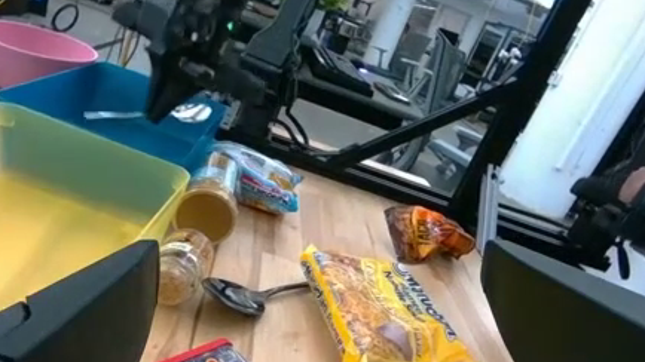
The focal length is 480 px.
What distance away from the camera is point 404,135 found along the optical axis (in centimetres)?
75.4

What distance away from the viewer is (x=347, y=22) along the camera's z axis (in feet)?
14.09

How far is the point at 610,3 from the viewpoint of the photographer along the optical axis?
4011mm

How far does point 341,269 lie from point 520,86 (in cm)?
47.5

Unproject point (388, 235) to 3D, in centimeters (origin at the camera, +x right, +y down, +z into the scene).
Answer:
(8.6, 7.1, 64.7)

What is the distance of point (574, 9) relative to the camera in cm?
69.9

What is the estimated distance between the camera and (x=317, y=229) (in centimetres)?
58.0

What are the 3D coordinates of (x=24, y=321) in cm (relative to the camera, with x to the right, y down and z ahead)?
(-4.2, 2.0, 6.4)

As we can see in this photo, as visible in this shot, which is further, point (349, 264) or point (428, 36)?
point (428, 36)

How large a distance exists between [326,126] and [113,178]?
33.64 inches

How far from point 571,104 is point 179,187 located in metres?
4.52

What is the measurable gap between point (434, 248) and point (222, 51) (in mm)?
355

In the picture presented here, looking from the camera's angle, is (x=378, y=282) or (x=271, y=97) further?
(x=271, y=97)

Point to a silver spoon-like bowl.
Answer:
[190, 113]

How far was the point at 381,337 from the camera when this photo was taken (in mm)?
363

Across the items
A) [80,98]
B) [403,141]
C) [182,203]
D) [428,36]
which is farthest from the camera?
[428,36]

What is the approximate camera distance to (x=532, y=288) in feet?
0.30

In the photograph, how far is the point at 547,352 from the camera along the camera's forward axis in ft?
0.29
